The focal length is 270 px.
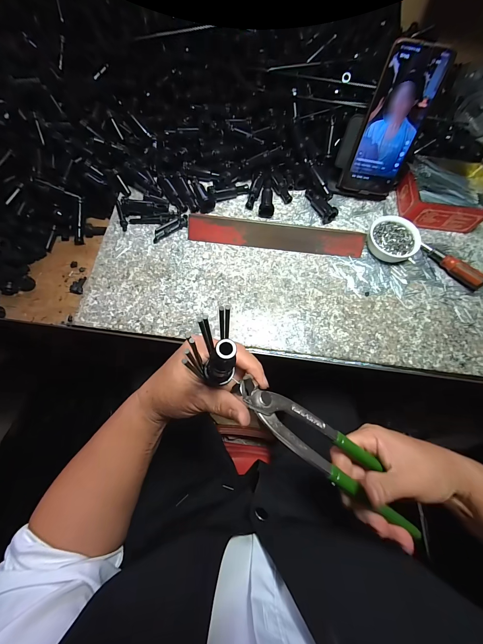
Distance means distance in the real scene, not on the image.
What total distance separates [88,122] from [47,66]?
101mm

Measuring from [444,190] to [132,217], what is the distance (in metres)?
0.497

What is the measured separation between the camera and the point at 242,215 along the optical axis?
42.4cm

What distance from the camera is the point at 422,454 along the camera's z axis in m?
0.233

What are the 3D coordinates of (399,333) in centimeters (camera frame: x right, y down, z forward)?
(21.7, 1.6, 36.4)

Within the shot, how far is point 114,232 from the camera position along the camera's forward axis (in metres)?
0.399

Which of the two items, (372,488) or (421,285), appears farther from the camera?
(421,285)

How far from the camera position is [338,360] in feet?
1.143

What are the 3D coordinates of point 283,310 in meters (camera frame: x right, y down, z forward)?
(0.058, -0.016, 0.367)

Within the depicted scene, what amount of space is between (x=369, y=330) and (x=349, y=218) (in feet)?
0.641

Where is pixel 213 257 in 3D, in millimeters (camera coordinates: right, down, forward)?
(-42, -95, 392)

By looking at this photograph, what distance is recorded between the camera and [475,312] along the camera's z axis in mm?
383

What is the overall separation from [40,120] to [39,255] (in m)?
0.185

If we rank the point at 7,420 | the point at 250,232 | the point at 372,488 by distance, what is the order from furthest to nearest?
the point at 7,420 → the point at 250,232 → the point at 372,488

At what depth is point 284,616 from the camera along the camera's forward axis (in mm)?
186

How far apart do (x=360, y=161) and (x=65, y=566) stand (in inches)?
23.10

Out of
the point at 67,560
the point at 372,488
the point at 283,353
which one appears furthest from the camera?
the point at 283,353

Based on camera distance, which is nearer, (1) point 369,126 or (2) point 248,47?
(1) point 369,126

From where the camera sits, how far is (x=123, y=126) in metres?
0.426

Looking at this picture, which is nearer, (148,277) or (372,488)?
(372,488)

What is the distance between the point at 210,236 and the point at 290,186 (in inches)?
6.63

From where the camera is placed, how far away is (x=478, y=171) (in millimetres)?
431

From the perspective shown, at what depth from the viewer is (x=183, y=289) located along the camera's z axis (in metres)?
0.371
